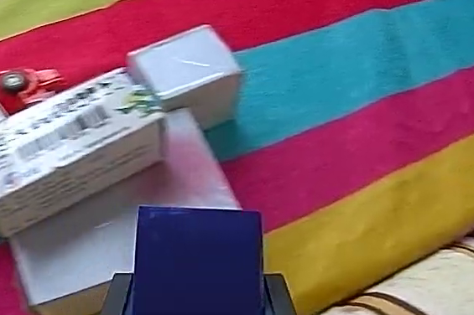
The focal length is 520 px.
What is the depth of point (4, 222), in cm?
17.6
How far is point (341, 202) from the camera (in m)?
0.24
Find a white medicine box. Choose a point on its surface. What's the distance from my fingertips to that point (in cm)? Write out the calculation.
Where the fingertips would meet: pixel (194, 282), depth ≈ 13.1 cm
White medicine box: pixel (191, 69), depth ≈ 23.1 cm
Ahead = object depth - fingertip depth = 23.1 - 13.1 = 10.0 cm
Right of the fingertips ≈ -0.1 cm
Down from the fingertips ≈ -7.0 cm
Straight-line distance = √(ahead² + right² + down²) = √(10.0² + (-0.1)² + (-7.0)²) = 12.2 cm
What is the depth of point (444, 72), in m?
0.29
